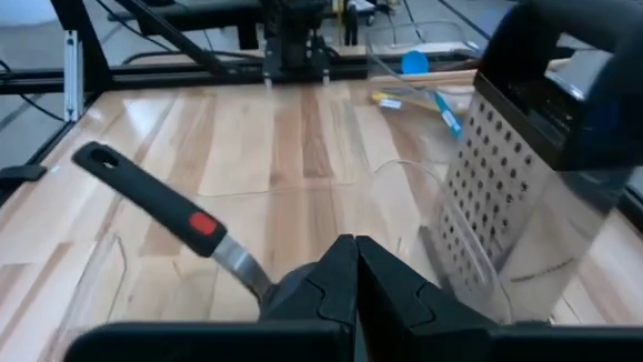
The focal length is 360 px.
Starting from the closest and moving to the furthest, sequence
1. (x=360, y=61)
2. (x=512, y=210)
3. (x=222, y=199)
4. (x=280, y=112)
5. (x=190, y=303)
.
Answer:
(x=512, y=210) → (x=190, y=303) → (x=222, y=199) → (x=280, y=112) → (x=360, y=61)

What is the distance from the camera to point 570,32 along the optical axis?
0.653 ft

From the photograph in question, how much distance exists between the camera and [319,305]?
63 mm

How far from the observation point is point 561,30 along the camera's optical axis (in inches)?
8.14

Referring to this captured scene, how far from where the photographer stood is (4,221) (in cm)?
40.9

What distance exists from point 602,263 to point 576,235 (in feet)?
0.584

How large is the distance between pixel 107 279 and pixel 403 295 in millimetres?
367

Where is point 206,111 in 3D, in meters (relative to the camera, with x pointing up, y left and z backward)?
(0.115, 0.193, -0.603)

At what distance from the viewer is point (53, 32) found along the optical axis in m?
3.313

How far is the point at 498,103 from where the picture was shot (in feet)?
0.817

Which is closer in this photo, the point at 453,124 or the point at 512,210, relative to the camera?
the point at 512,210

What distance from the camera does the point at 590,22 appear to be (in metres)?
0.186

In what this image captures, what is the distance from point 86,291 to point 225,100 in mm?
389

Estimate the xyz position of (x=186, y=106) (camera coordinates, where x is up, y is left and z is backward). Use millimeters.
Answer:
(128, 233, -621)

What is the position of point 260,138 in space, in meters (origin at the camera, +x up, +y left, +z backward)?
(0.063, 0.091, -0.538)

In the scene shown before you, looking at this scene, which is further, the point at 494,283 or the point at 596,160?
the point at 494,283

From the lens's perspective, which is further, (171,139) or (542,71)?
(171,139)

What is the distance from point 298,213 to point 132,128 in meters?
0.330

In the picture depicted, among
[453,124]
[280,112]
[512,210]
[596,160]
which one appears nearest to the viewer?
[596,160]

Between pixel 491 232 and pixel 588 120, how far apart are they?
10.7cm

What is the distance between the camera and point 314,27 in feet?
2.131

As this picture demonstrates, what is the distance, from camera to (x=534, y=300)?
273mm

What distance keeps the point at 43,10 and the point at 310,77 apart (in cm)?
396.6
